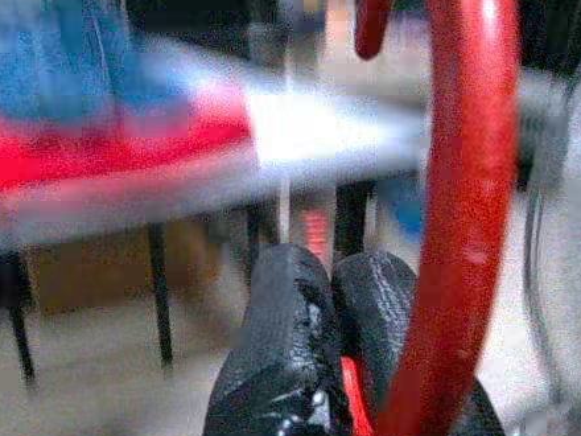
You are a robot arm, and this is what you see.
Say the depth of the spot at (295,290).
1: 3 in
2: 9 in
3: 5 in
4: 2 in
1

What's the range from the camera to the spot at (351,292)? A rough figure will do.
3 in

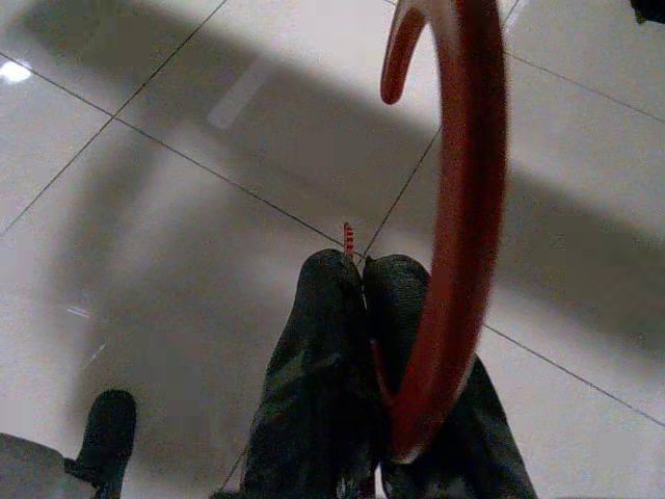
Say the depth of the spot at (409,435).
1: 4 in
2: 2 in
2

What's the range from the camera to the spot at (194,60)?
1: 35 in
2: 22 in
1

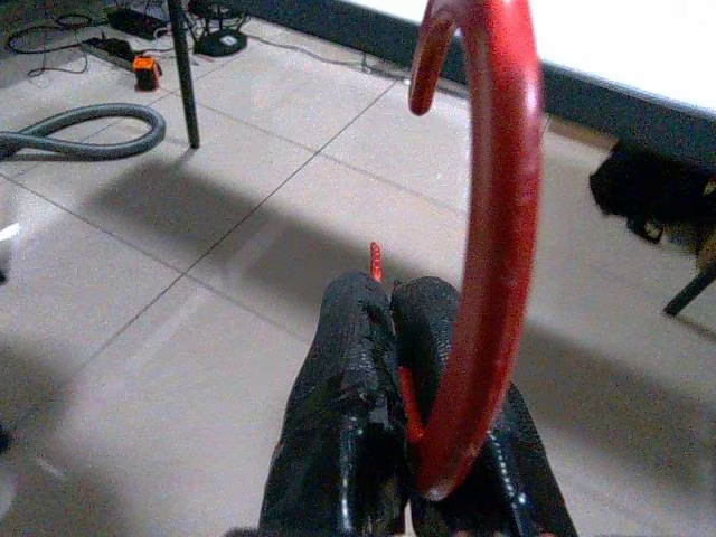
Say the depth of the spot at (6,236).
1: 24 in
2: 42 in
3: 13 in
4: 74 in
2

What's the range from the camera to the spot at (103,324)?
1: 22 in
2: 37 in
2

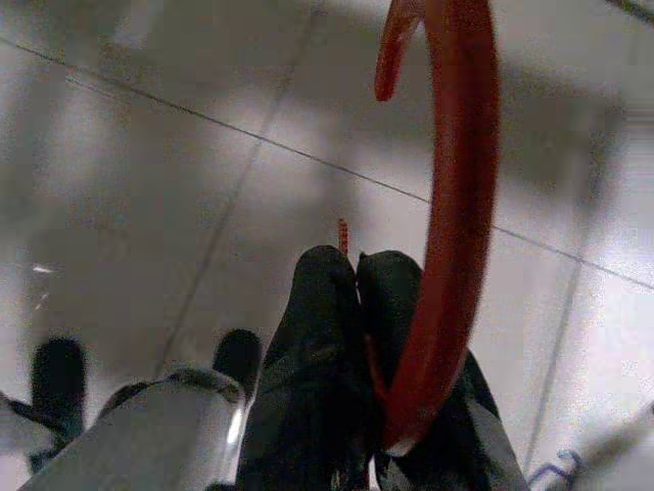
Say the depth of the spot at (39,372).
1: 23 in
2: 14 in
1

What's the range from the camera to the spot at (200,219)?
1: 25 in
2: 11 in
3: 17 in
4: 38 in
1

